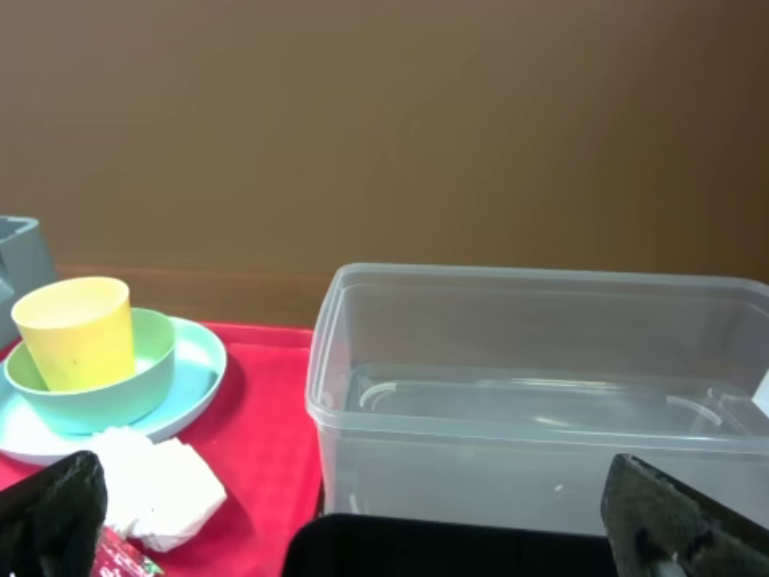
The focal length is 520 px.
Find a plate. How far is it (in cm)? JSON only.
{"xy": [4, 422], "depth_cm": 36.6}
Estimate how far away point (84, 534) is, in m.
0.088
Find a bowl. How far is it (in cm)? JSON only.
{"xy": [111, 406], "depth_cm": 34.4}
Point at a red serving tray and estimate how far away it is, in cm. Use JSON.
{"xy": [250, 435], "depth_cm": 37.4}
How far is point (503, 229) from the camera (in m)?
0.595
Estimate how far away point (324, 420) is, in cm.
24.4
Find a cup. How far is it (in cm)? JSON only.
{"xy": [72, 314], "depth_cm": 35.6}
